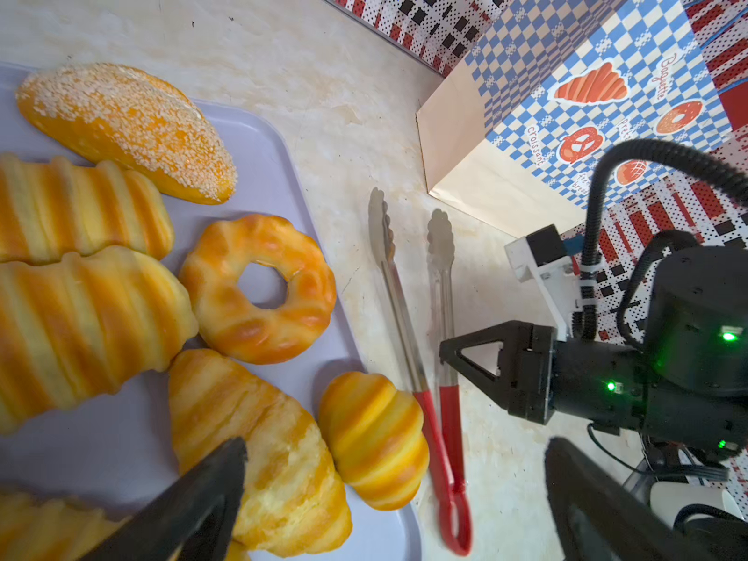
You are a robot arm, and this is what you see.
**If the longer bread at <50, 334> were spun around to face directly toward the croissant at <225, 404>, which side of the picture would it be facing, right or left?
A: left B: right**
B

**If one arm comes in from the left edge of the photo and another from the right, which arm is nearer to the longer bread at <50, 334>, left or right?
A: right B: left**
B

